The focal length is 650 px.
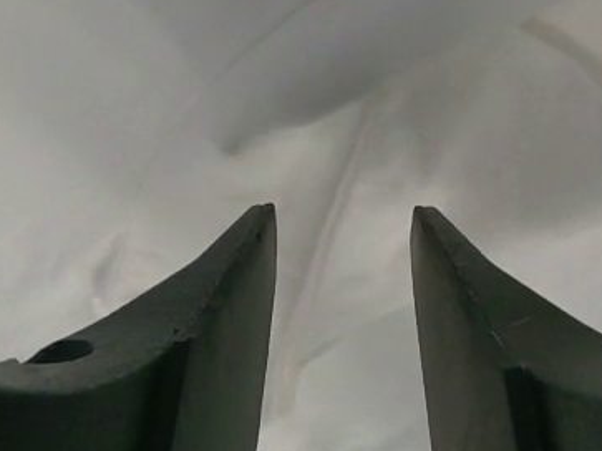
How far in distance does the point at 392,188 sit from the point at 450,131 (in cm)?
2.3

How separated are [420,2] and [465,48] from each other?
1.6 cm

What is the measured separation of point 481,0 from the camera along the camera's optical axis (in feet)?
0.479

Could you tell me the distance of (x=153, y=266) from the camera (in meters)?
0.227

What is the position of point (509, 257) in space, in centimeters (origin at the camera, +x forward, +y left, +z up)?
(18.2, -6.0, -0.9)

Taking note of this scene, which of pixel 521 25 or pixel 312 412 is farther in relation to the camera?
pixel 312 412

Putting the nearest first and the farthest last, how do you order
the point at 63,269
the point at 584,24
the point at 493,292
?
the point at 493,292, the point at 584,24, the point at 63,269

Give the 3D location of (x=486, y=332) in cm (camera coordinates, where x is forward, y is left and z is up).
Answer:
(7.9, -2.3, -1.3)

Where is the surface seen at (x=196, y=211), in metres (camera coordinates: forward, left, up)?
(0.207, 0.034, 0.005)

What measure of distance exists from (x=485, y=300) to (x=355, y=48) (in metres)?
0.090

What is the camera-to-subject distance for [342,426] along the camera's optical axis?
255 millimetres

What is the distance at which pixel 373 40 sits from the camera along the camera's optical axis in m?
0.155

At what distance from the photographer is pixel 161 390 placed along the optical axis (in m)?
0.067

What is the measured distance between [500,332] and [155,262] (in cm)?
16.7

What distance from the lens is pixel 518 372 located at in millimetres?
64

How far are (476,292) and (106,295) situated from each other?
18.3 cm

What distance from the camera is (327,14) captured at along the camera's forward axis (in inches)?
6.13

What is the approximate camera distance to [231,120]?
18.2 cm

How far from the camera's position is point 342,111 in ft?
0.556

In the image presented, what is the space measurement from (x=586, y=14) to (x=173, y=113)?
0.114 meters

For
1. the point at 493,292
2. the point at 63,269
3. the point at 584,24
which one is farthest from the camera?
the point at 63,269

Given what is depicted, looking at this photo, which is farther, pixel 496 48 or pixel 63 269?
pixel 63 269

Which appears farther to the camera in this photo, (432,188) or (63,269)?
(63,269)
